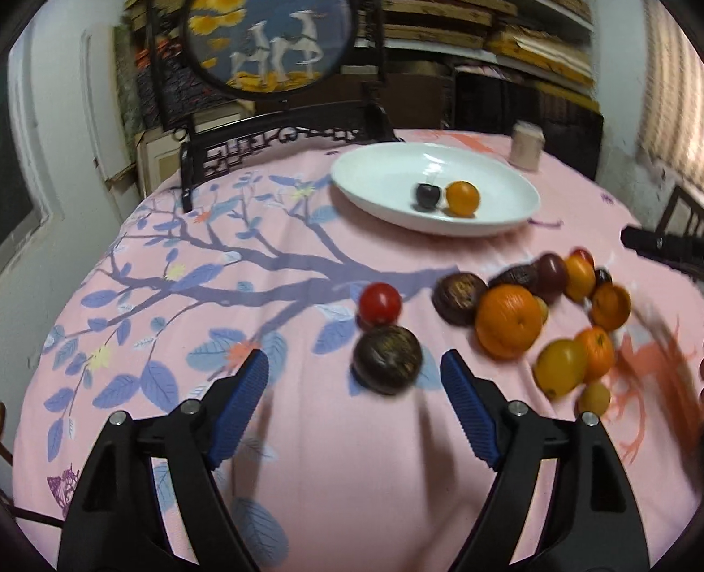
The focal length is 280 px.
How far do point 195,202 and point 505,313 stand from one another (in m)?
0.410

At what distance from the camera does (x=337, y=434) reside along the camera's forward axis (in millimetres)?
130

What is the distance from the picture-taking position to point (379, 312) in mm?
166

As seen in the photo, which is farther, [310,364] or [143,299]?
[143,299]

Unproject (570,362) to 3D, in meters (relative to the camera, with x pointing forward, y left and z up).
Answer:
(0.118, -0.126, -0.045)

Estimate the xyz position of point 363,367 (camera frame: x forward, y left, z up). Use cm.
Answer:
(14.3, -0.6, -4.4)

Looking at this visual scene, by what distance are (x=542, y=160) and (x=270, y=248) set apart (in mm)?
614

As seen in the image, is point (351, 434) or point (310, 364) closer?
point (351, 434)

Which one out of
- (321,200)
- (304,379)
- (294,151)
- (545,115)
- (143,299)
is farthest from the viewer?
(545,115)

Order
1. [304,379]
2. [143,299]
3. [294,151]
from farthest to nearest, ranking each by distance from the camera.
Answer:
[294,151] > [143,299] > [304,379]

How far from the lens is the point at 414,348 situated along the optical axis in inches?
5.83

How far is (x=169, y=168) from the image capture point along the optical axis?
40.26 inches

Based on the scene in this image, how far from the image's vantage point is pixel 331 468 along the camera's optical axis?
0.382ft

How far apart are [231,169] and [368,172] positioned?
242 mm

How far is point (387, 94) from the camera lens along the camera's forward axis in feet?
3.142

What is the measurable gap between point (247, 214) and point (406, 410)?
27.0cm

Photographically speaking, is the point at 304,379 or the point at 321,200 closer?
the point at 304,379

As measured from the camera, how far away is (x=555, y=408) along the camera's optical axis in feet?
0.410

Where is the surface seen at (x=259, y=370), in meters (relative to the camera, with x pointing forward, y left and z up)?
(0.106, 0.038, -0.035)

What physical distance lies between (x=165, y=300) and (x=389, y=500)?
0.231 metres

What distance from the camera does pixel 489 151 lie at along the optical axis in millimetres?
486

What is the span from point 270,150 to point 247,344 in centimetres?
43.5

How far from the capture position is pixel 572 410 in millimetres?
121
